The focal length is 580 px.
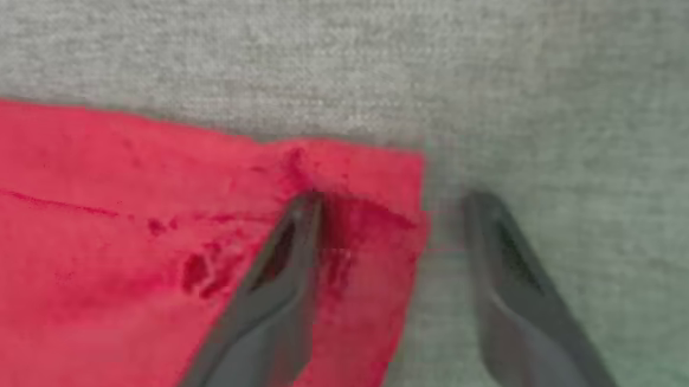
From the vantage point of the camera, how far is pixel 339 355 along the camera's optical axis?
10.1 centimetres

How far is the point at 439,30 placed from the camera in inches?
3.44

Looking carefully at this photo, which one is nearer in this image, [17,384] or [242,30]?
[242,30]

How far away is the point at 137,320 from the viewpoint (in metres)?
0.112

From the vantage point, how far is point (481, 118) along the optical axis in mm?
87

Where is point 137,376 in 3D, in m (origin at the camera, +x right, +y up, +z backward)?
(-0.039, -0.035, -0.113)

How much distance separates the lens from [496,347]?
0.079 meters

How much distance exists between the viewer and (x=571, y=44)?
0.082 m

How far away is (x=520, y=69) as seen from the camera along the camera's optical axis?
0.278 feet

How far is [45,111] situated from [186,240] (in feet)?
0.119

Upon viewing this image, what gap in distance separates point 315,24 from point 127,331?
0.222 ft

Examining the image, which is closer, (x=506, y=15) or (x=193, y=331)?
(x=506, y=15)

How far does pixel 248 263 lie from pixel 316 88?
3.3 cm

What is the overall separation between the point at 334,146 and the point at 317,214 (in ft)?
0.038

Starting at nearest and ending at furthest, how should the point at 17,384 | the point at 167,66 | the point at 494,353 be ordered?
the point at 494,353, the point at 167,66, the point at 17,384

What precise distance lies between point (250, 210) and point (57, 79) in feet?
0.142

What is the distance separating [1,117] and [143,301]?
4.5 centimetres

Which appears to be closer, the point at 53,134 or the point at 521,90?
the point at 521,90

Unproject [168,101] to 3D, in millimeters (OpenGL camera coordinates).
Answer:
(-30, 16, -102)

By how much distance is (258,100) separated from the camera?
0.317 feet

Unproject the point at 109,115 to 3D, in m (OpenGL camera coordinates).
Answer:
(-0.042, 0.014, -0.107)

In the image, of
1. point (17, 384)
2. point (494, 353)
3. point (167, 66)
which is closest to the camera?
point (494, 353)

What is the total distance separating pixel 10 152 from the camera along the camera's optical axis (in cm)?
11.5
